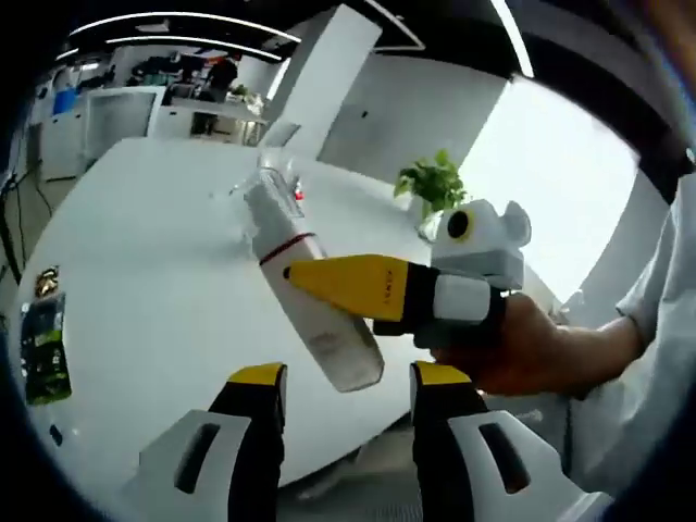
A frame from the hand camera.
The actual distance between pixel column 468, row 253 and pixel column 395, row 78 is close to 3.60 m.
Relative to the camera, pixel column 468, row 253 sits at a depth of 0.15 m.
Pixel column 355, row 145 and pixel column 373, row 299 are 3.52 m apart.
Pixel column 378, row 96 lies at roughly 2.77 m from the camera.
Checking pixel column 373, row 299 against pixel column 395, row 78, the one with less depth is pixel column 373, row 299.
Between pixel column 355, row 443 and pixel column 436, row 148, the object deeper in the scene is pixel column 436, row 148.
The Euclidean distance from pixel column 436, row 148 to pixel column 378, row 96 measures 1.34 m.
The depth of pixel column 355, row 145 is 3.15 m.
